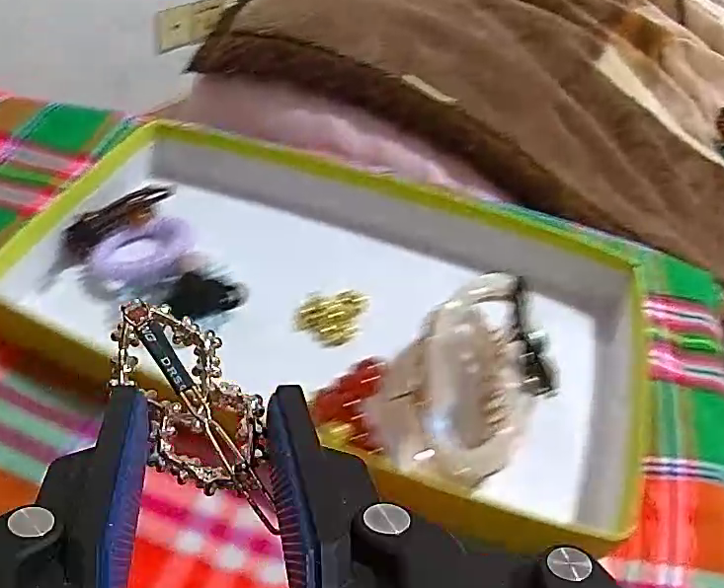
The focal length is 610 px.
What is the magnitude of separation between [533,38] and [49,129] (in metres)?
0.438

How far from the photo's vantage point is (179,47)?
1135mm

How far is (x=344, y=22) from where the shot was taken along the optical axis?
0.465 meters

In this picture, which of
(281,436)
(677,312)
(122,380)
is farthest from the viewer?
(677,312)

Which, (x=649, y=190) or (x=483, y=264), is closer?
(x=483, y=264)

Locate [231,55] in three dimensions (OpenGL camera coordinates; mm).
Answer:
(-101, 196, -465)

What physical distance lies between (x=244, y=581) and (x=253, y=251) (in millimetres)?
166

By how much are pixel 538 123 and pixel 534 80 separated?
56 mm

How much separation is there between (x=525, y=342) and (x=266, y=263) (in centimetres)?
13.5

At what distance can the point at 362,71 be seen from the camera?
1.405ft

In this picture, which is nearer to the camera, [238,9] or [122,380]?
[122,380]

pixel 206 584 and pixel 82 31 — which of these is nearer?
pixel 206 584

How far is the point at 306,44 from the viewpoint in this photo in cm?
44.8

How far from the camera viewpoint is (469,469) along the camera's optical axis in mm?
197

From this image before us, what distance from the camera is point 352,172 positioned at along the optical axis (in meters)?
0.308

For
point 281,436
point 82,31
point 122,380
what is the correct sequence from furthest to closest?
1. point 82,31
2. point 122,380
3. point 281,436

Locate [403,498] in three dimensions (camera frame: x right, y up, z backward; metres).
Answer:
(0.017, -0.069, -0.199)

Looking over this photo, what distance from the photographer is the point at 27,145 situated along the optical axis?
34.4 centimetres

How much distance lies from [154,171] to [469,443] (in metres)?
0.238

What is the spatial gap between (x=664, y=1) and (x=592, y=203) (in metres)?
0.652

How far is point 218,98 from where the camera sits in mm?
477

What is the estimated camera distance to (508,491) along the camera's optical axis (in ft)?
0.745

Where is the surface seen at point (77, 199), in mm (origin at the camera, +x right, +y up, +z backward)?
(-140, 47, -275)
